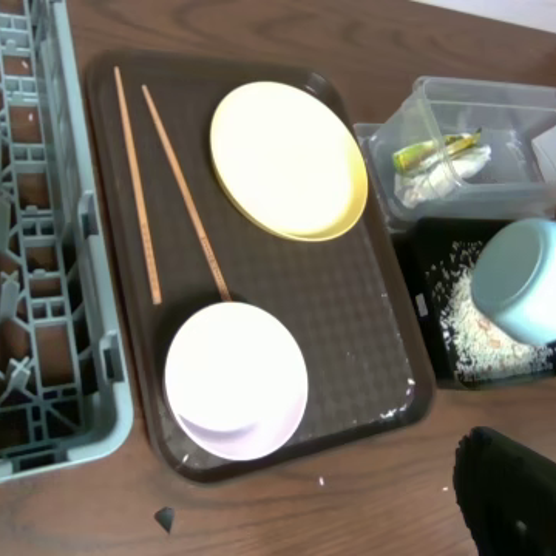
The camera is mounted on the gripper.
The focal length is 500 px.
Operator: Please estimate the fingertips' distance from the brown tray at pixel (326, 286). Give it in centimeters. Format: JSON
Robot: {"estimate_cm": 42.8}
